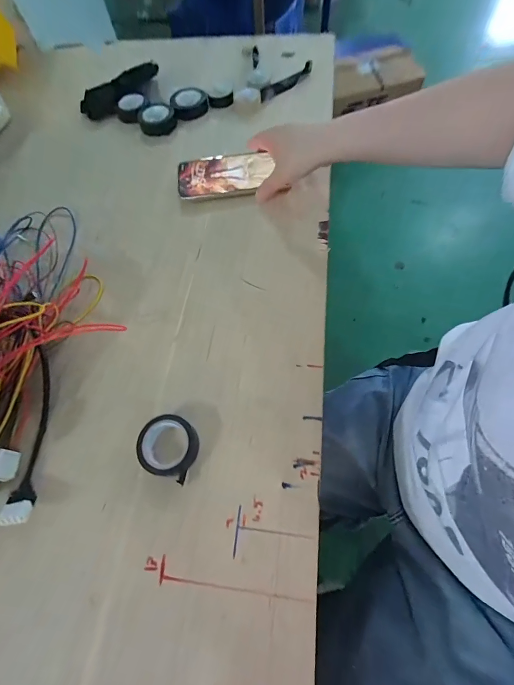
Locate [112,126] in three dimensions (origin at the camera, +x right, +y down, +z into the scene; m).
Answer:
(-0.241, -0.361, 0.542)

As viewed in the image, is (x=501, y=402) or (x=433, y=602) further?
(x=433, y=602)

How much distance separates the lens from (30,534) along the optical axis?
0.299 m

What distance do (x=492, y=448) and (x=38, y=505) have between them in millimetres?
381

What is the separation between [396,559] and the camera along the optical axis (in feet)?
1.298

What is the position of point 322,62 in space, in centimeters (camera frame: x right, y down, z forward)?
(12.1, -51.3, 59.4)

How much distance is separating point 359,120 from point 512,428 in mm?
335

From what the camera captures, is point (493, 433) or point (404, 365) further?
point (404, 365)

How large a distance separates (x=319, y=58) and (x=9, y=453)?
0.783m

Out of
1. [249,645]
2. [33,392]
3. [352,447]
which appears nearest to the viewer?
[249,645]

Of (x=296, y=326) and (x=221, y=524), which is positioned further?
(x=296, y=326)

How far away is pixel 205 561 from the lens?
28.0 centimetres

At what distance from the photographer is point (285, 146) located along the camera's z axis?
398 mm

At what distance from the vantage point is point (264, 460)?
1.019ft

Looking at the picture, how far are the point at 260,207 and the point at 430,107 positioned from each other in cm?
21.2

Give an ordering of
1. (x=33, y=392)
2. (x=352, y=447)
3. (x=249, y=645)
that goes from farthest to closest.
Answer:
(x=352, y=447)
(x=33, y=392)
(x=249, y=645)

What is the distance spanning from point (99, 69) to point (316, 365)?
2.254 ft

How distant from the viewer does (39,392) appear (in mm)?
345

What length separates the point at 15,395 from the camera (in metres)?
0.341

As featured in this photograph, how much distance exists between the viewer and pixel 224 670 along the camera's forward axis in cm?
24.9

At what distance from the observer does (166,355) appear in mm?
369

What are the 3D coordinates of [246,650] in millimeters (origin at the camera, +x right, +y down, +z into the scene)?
(-9, 240, 253)

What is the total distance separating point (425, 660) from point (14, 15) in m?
1.225
